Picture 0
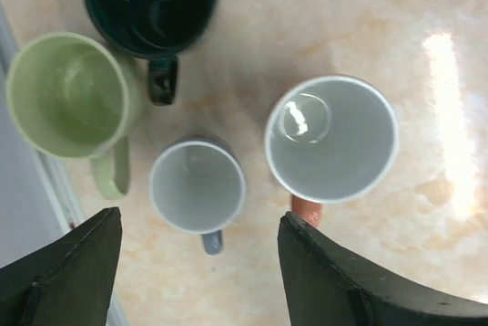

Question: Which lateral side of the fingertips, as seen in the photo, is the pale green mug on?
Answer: left

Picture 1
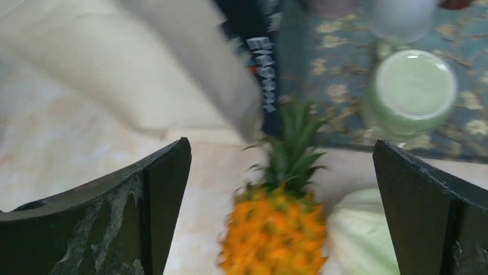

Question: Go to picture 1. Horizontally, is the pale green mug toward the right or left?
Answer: right

